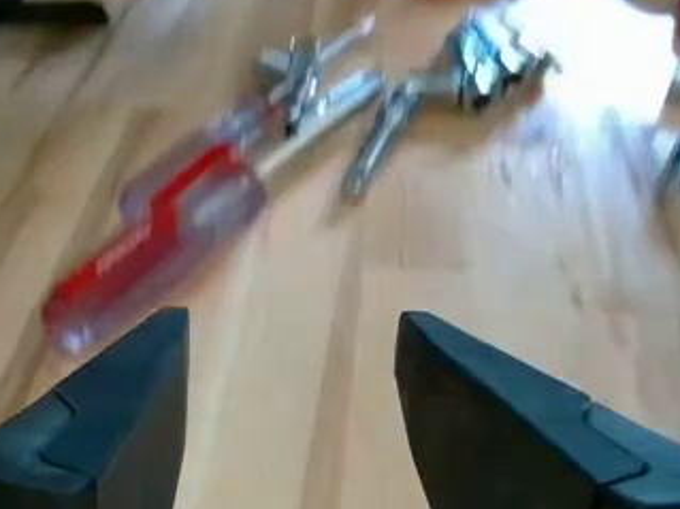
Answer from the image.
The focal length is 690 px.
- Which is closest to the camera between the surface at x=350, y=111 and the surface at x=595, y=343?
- Pretty sure it's the surface at x=595, y=343.
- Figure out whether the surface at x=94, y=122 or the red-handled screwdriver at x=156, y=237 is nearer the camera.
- The red-handled screwdriver at x=156, y=237, I think.
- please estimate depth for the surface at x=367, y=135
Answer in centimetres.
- Roughly 33.9 centimetres.
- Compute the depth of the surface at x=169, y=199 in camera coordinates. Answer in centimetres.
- Close to 27.8 centimetres.
